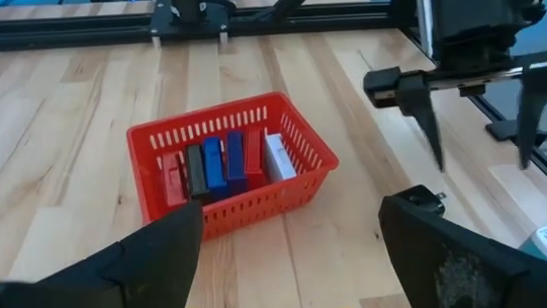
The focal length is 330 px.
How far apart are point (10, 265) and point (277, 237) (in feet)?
0.70

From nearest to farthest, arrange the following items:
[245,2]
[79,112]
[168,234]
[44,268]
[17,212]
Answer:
[168,234], [44,268], [17,212], [79,112], [245,2]

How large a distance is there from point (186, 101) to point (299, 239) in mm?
235

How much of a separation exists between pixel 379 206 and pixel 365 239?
0.04 metres

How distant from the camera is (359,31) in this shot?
0.57 metres

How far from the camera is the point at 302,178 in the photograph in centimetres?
25.5

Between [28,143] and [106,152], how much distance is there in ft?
0.30

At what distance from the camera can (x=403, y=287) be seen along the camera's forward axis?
94mm

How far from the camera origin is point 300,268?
0.847ft

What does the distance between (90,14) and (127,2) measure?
0.08 metres

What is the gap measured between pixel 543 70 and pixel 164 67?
0.43m

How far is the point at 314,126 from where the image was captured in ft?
1.26

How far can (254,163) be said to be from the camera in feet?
0.95

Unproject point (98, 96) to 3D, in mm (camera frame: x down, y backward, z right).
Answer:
(-74, -418, -228)

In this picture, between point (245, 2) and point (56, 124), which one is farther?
point (245, 2)

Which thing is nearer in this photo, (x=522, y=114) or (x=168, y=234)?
(x=168, y=234)

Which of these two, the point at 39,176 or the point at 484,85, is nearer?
the point at 484,85

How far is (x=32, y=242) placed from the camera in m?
0.27

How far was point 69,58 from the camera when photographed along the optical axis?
0.49 metres

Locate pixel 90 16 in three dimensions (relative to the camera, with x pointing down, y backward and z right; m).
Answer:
(-0.239, -0.558, -0.319)

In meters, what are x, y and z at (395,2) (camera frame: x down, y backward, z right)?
(-0.256, -0.555, 0.207)

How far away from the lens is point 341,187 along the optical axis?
31.8 cm

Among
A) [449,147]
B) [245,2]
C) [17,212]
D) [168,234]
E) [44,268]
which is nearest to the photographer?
[168,234]
